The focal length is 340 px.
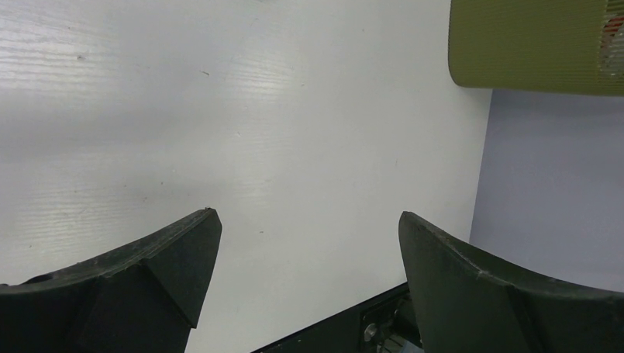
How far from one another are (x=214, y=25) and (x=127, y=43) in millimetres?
74

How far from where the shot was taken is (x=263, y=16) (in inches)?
12.73

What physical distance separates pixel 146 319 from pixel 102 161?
210mm

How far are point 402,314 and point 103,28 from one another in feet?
1.854

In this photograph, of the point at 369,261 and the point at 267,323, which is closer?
the point at 267,323

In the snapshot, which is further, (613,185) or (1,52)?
(613,185)

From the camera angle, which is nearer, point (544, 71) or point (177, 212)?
point (177, 212)

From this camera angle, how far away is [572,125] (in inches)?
24.58

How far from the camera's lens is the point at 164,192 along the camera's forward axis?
29.2 cm

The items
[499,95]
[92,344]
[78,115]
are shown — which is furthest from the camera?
[499,95]

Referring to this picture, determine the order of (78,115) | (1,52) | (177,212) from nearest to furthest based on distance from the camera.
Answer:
(1,52) < (78,115) < (177,212)

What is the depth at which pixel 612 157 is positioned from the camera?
58.7 cm

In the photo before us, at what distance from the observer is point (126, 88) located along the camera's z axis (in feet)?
0.852

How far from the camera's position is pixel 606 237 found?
23.90 inches

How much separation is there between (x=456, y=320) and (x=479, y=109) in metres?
0.655

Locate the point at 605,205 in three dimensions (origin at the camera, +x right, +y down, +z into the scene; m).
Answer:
(0.542, 0.054, 0.603)

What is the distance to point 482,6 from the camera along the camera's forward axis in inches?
19.08

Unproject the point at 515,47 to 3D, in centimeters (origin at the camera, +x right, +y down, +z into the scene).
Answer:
(28.3, -17.9, 45.9)

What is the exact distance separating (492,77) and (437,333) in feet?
1.702

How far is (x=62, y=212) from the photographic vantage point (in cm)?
24.7

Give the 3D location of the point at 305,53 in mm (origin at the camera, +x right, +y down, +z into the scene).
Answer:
(-7, -131, 361)

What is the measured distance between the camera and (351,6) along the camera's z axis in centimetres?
39.1

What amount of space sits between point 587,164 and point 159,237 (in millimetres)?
762
